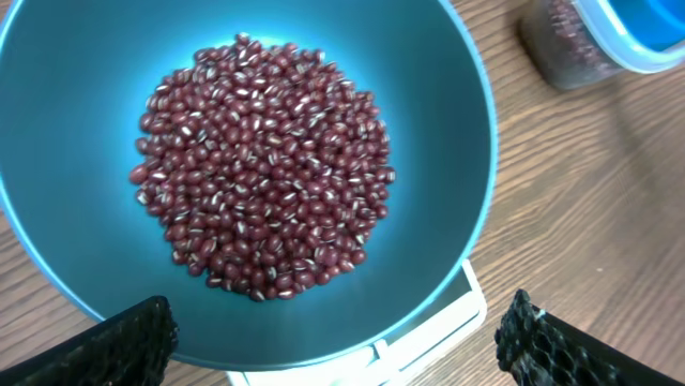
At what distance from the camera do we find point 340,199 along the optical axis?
0.549ft

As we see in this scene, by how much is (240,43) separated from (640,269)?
1.146 feet

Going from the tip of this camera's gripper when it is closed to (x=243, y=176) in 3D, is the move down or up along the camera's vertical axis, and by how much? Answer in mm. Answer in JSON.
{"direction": "up", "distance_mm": 41}

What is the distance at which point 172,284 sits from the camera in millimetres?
131

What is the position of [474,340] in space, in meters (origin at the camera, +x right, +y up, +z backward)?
(0.087, -0.098, -0.230)

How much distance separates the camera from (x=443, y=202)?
0.153m

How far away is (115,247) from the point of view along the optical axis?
4.72 inches

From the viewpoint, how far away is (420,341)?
8.02 inches

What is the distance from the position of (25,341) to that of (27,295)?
0.83 inches

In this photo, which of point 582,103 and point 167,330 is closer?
point 167,330

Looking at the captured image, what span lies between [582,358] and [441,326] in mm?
150

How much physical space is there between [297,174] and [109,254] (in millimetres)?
78

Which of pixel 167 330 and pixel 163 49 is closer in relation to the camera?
pixel 167 330

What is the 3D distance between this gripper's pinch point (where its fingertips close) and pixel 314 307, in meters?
0.051

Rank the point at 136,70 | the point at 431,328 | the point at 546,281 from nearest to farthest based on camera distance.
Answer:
the point at 136,70
the point at 431,328
the point at 546,281

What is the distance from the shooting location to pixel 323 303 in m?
0.145

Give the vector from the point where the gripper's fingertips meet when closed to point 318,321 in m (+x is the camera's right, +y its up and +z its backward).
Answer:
(-0.009, -0.015, -0.036)

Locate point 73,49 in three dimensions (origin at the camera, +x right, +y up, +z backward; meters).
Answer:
(-0.094, 0.050, -0.119)

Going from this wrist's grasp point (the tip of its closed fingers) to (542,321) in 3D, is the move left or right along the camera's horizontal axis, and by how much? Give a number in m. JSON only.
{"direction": "right", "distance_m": 0.048}

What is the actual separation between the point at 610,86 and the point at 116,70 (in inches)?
15.57

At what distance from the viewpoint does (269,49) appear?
178mm

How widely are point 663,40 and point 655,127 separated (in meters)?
0.113

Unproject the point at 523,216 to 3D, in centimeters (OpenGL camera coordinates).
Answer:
(13.7, -1.7, -26.4)

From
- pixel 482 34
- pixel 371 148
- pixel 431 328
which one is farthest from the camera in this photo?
pixel 482 34

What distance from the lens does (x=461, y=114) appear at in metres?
0.152

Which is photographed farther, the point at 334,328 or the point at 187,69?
the point at 187,69

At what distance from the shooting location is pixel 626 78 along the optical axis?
335mm
